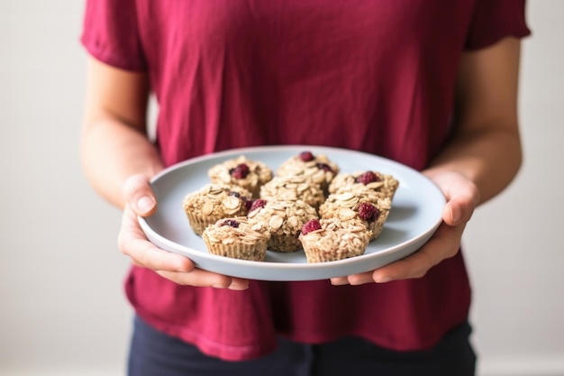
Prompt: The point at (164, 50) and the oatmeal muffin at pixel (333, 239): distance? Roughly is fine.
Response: 0.24 metres

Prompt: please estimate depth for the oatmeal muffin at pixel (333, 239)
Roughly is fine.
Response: 0.88 metres

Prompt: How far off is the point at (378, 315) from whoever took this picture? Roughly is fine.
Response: 0.97 metres

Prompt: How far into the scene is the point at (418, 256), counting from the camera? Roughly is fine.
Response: 0.82 metres

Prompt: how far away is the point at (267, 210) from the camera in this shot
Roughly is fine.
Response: 0.93 metres

